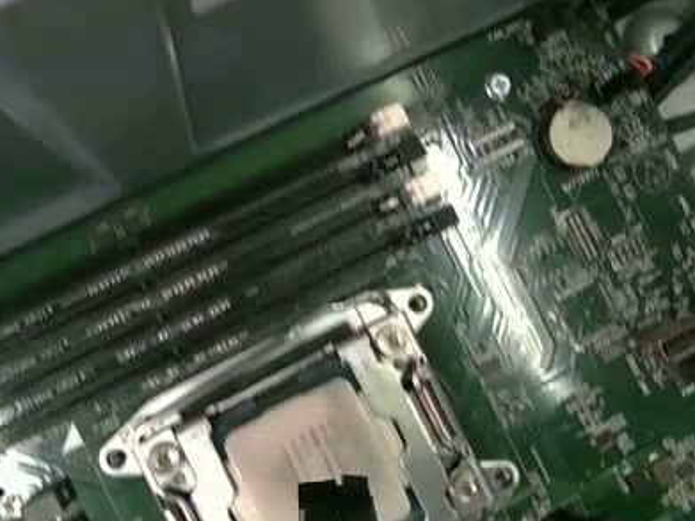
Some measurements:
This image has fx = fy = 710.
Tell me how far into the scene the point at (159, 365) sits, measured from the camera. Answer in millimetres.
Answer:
192
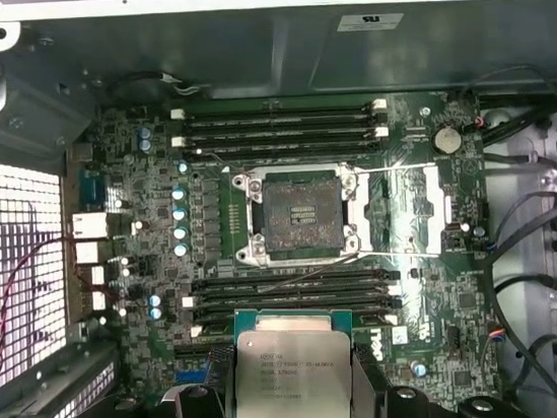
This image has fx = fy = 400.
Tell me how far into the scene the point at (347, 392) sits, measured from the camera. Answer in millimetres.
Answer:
150
